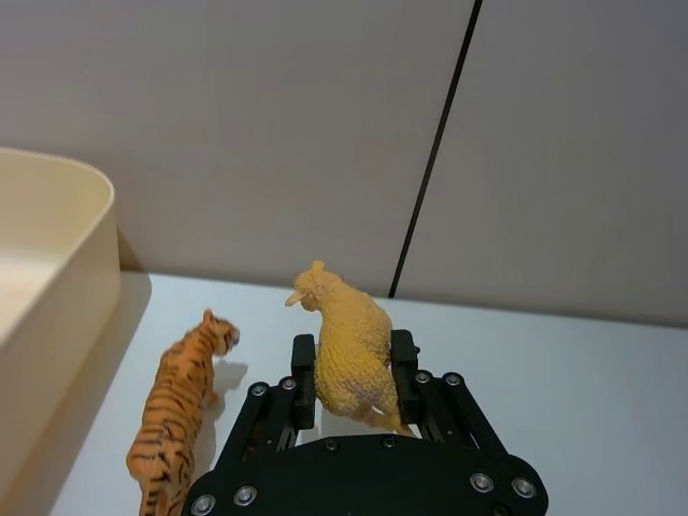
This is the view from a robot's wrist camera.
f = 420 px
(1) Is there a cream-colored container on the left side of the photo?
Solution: Yes, a cream-colored container is on the left side.
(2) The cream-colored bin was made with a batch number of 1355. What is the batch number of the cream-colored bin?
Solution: The batch number of the cream-colored bin is 1355.
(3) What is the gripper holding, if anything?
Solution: The gripper is holding a yellow toy animal with a woolly texture, like a sheep.
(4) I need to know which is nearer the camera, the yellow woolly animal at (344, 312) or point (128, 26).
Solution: yellow woolly animal at (344, 312)
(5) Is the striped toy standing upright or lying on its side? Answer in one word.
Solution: Upright
